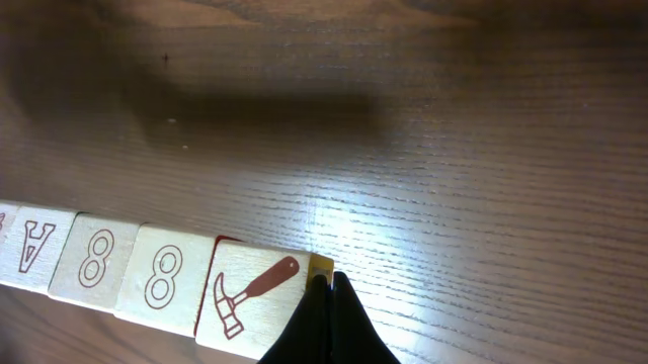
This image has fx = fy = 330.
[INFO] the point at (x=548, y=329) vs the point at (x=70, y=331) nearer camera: The point at (x=548, y=329)
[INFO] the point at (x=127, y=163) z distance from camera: 21.5 cm
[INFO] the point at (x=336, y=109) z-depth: 16.4 cm
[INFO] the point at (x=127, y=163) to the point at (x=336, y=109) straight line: 14.7 cm
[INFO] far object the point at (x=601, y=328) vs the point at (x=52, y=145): The point at (x=52, y=145)
